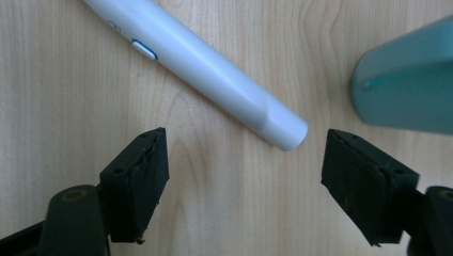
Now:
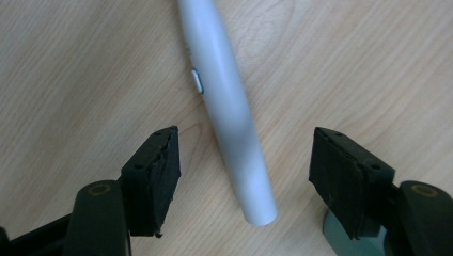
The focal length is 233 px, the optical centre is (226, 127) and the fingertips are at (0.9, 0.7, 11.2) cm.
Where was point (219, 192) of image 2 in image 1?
[245, 147]
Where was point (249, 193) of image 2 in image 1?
[273, 126]
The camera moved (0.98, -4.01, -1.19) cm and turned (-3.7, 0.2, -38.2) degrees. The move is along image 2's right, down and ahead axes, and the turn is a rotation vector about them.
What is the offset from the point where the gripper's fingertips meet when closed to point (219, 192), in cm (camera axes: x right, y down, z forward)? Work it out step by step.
Match in image 1: (245, 147)
Lens distortion: small
With the camera's turn undone = (245, 147) rotated by (3.7, -0.2, 38.2) degrees = (233, 140)
Shift in y = 140 − 192 = -52 px
Pixels from centre = 140 − 127 = 13 px
Depth = (focal length × move down − pixels from centre × move ahead) / shift = (233 × (-4.01) − 13 × (-1.19)) / (-52) = (-934.33 − (-15.47)) / (-52) = -918.86 / (-52) = 17.7 cm
Right of the camera = (x − centre x) × depth / focal length = (219 − 226) × 17.7 / 233 = -0.5 cm
Down from the camera = (y − centre y) × depth / focal length = (192 − 127) × 17.7 / 233 = 4.9 cm
Offset = (right, down, depth) − fingertips = (-0.5, 4.9, 17.7) − (0.9, 0.7, 11.2) = (-1.4, 4.2, 6.5) cm
Between the fingers? no
